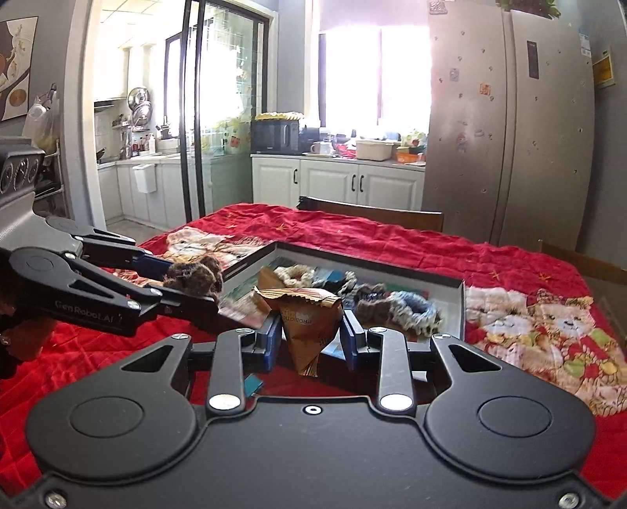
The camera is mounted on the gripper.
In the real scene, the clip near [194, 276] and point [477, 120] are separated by 143.6 centimetres, point to point.
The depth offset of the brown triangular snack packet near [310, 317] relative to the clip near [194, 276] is -6.3 centimetres.
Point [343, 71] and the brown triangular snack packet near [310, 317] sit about 252.5 centimetres from each other.
